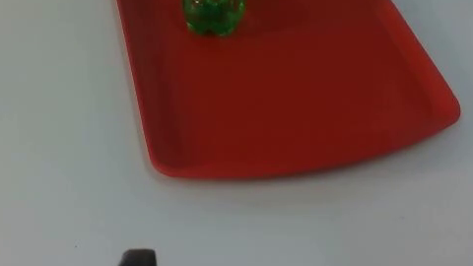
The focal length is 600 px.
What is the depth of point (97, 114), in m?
0.522
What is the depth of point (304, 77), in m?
0.536
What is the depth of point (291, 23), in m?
0.583
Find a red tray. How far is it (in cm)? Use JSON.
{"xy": [324, 81], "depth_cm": 53.2}
